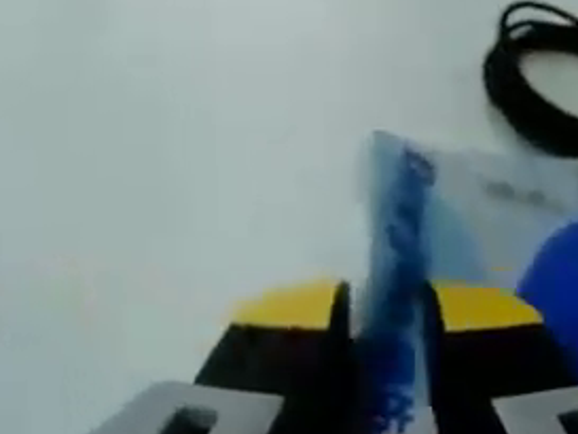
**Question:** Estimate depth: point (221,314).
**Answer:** 14.1 cm

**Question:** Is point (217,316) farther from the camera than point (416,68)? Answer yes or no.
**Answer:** no

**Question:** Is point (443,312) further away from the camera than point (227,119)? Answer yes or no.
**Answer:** no

